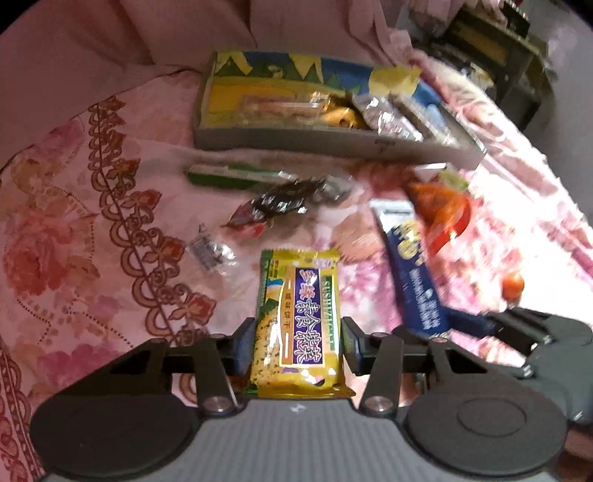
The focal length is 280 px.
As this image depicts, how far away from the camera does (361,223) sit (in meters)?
0.24

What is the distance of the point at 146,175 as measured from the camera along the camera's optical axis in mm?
204

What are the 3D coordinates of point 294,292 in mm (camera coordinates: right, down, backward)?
(-3, 20, -161)

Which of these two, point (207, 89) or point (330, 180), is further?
point (207, 89)

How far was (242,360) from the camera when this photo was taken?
10.5 centimetres

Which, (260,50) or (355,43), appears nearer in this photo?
(260,50)

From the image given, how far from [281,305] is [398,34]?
671 millimetres

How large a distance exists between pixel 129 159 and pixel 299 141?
0.16 metres

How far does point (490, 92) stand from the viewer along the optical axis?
1.617 feet

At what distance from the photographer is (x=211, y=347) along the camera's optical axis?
0.294 feet

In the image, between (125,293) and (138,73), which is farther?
(138,73)

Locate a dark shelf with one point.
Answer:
(493, 48)

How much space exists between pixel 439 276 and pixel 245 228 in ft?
0.59

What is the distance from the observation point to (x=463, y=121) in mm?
377

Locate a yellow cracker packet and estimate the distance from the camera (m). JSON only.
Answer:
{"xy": [298, 318], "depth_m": 0.150}

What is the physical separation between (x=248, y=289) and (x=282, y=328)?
5.2cm

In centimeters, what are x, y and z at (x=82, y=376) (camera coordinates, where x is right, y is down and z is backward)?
(-13.3, 7.3, -11.9)

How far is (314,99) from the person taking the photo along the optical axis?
312mm

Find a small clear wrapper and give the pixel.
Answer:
[208,248]

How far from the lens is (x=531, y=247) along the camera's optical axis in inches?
11.41
